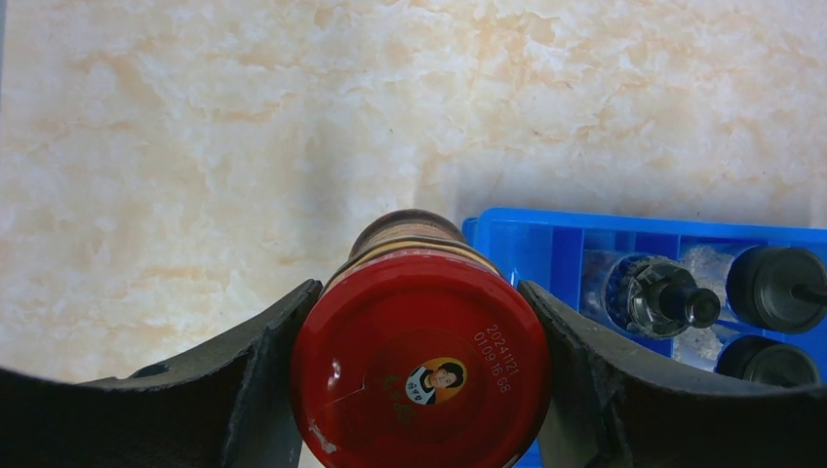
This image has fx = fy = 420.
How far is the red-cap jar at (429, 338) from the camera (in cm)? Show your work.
Actual size ≈ 6.0 cm
Opposite edges: (297, 338), (545, 338)
Apparent size = 545 - 297 = 248 px
Depth = focal length · actual size / apparent size = 420 · 6.0 / 248 = 10.2 cm
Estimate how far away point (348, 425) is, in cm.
10.2
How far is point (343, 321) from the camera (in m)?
0.10
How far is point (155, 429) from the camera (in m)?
0.05
